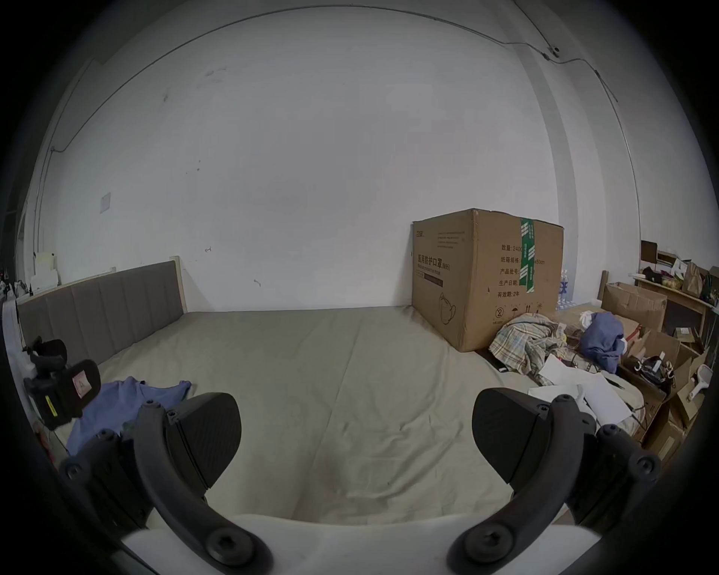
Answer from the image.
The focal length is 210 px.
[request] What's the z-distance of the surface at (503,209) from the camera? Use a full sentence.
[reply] The distance from the camera to the surface at (503,209) is 117.6 centimetres.
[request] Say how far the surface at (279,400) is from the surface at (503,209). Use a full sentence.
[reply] Taking depth into account, the surface at (279,400) and the surface at (503,209) are 160.2 centimetres apart.
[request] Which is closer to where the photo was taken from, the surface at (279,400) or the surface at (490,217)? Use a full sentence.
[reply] Between the surface at (279,400) and the surface at (490,217), the one closer to the camera is the surface at (279,400).
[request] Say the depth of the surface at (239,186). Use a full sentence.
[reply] The distance between the lens and the surface at (239,186) is 103.8 centimetres.
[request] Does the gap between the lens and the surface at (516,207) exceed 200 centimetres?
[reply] Nope
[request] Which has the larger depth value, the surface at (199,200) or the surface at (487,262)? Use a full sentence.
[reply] In this photo, of the surface at (199,200) and the surface at (487,262), the more distant one is the surface at (199,200).
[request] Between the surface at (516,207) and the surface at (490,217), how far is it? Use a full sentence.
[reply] From the surface at (490,217) to the surface at (516,207) it is 97.4 centimetres.
